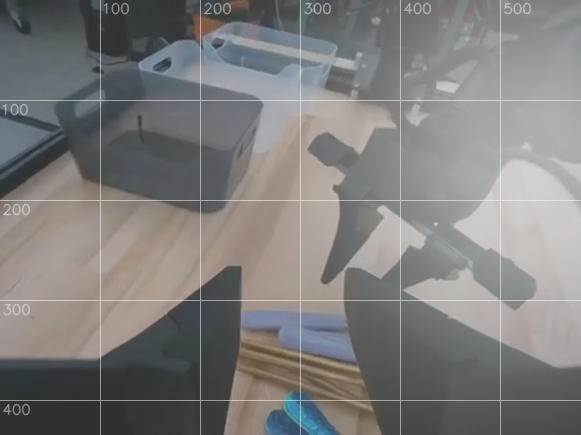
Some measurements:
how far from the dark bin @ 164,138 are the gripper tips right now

The dark bin @ 164,138 is 44.9 centimeters away.

